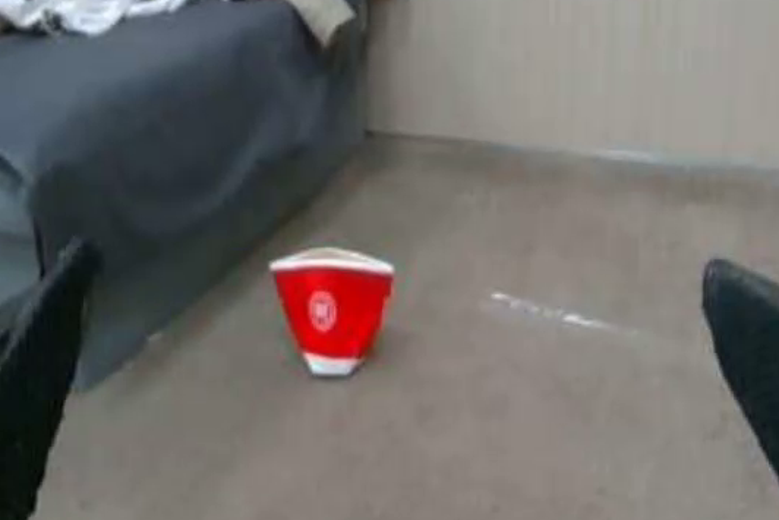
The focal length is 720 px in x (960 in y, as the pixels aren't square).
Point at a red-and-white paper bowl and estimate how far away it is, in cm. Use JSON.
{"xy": [334, 292], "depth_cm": 84.2}
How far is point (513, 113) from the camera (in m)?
1.27
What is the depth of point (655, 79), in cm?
113.8
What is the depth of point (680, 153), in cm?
115.9
